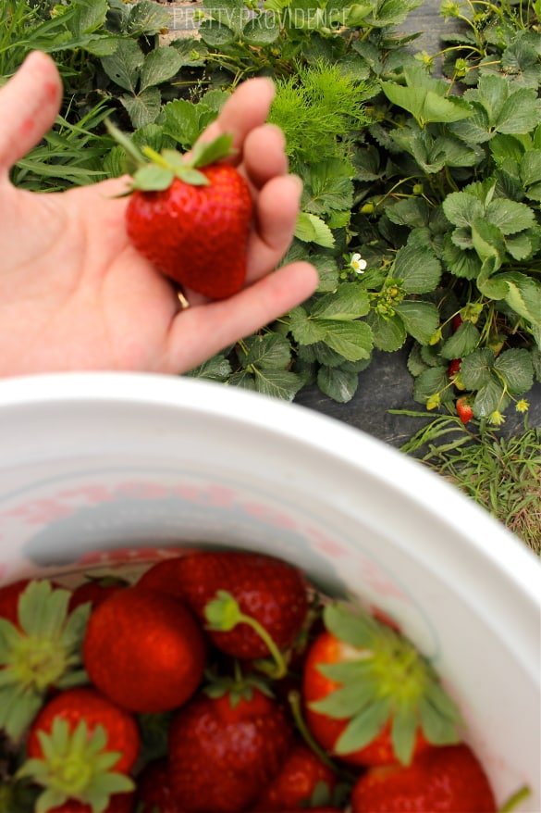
Is the breadth of the red strawberry at column 190, row 217 smaller than 8 centimeters? Return a boolean.
true
What's the grasp width for the green strawberry calyx at column 384, row 687 in centimeters?
5.0 centimeters
Not the pixel distance, the real one: how far is the green strawberry calyx at column 384, row 687 from the red strawberry at column 190, row 217 in centimeters?
15.3 centimeters
